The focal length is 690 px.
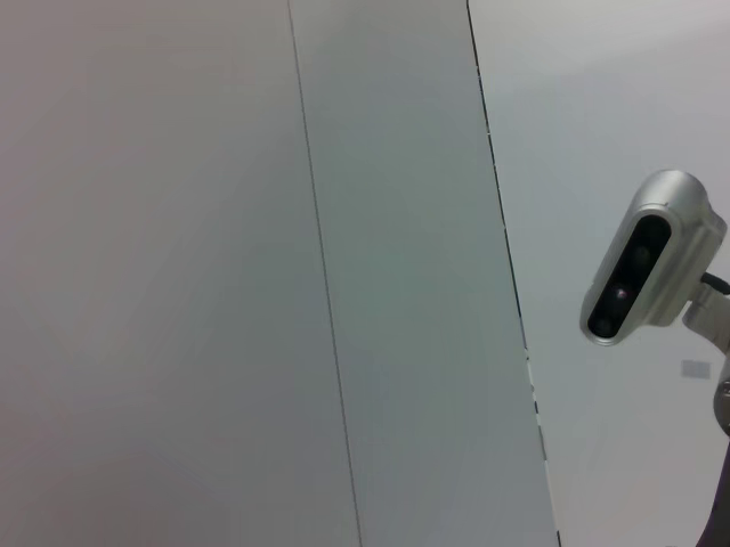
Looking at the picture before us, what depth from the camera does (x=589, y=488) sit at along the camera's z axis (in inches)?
32.57

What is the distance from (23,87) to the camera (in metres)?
0.401

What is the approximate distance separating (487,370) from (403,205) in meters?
0.219

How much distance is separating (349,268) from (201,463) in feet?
0.759

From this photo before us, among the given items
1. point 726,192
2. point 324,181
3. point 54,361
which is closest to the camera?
point 54,361

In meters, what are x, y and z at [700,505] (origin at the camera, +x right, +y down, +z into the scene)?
(0.374, 0.250, 0.764)

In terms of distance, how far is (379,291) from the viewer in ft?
2.125

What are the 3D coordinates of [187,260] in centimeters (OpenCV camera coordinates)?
(-11.6, -1.1, 47.4)

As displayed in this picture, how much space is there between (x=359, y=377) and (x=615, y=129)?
45.2 centimetres

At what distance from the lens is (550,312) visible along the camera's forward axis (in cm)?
86.2

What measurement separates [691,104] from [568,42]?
0.533 feet

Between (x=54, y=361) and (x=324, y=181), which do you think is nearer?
(x=54, y=361)

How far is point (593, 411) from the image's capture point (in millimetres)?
832

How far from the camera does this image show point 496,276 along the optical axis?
84.7 centimetres

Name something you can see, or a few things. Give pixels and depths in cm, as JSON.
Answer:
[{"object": "seamed white wall panels", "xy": [229, 275], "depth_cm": 50.2}]

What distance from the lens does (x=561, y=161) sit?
85.1cm

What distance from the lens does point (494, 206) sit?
2.889ft

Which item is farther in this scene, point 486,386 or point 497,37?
point 497,37
